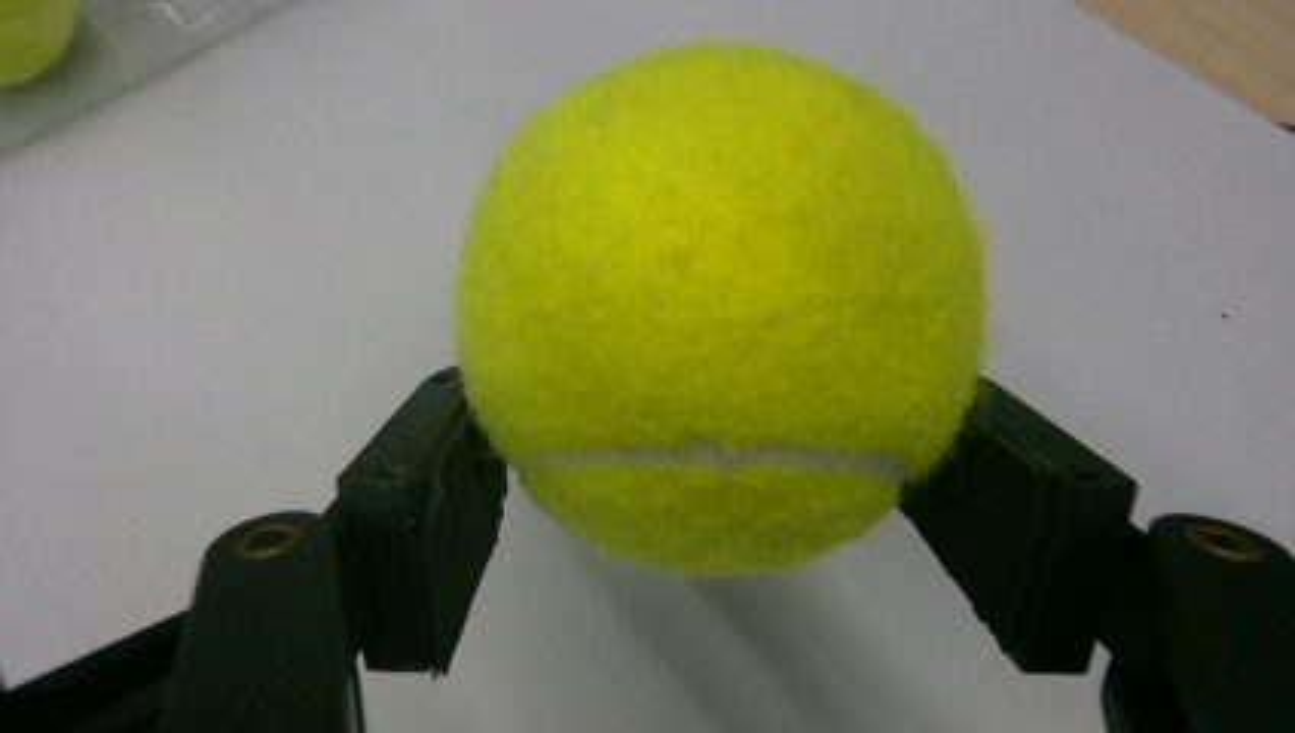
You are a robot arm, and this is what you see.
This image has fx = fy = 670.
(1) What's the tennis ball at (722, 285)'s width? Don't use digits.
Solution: Two inches
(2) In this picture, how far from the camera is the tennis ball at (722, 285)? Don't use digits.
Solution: Two inches
